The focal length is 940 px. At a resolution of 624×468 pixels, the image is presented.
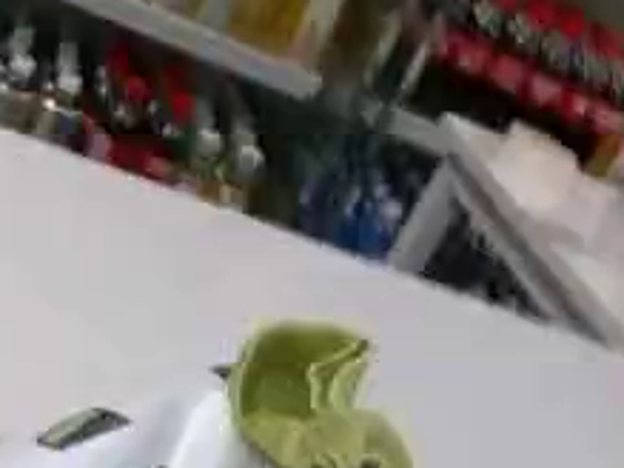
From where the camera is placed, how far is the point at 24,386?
393 millimetres

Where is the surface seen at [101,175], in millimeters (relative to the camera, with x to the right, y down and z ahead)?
(-136, -37, 604)

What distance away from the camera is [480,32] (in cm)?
146.5

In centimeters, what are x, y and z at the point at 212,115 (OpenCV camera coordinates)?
(-16.0, -18.7, 150.4)

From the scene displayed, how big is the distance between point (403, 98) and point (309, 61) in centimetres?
15.3

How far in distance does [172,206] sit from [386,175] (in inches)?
40.32

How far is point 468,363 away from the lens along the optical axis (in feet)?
2.08

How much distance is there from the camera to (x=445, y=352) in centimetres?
63.0

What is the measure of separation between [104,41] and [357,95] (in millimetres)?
415

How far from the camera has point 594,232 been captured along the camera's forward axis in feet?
3.78

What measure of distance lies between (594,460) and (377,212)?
97.0 centimetres

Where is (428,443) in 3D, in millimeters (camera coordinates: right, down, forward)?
(64, 116, 517)

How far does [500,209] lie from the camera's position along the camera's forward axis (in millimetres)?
1119

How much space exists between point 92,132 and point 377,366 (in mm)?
891

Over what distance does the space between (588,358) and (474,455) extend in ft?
0.87

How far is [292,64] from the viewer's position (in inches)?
54.40

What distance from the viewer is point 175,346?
476 mm

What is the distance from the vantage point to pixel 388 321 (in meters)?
0.63
